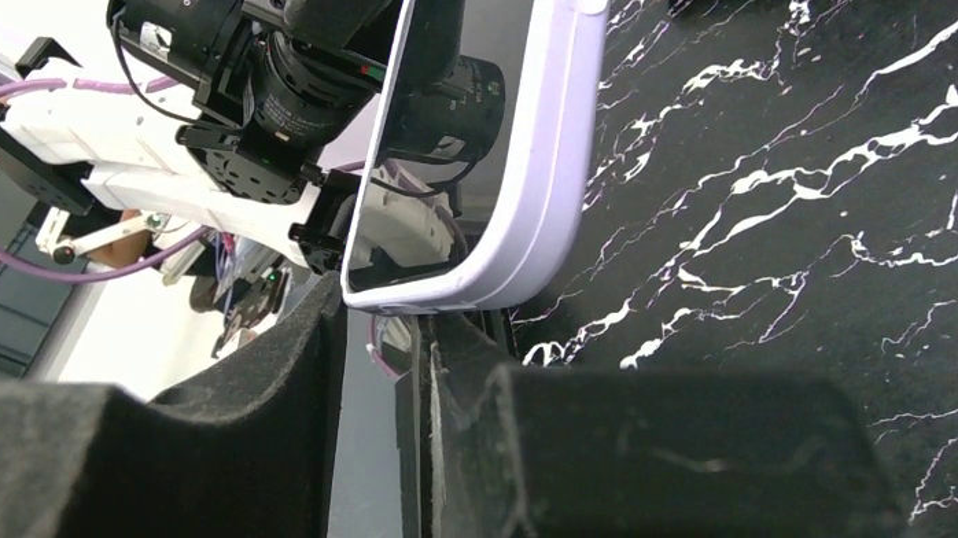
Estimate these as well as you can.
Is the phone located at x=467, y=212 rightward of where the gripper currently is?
yep
